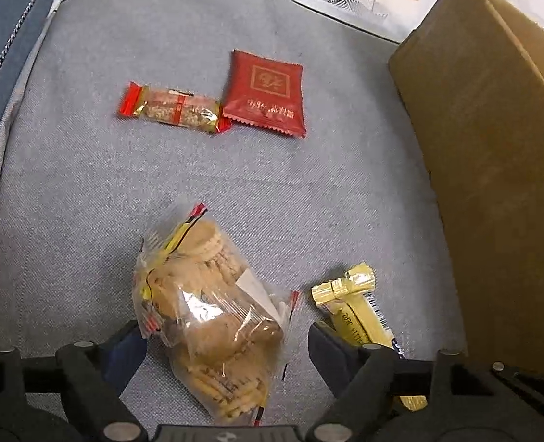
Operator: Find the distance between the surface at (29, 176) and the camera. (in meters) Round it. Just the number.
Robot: 0.18
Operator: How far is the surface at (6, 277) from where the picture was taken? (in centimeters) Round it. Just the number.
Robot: 16
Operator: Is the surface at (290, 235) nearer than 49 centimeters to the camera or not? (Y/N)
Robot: Y
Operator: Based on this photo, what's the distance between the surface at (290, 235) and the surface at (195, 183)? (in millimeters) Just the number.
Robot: 67
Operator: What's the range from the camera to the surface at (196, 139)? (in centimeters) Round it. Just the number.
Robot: 23
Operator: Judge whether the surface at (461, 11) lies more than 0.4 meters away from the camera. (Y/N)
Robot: N
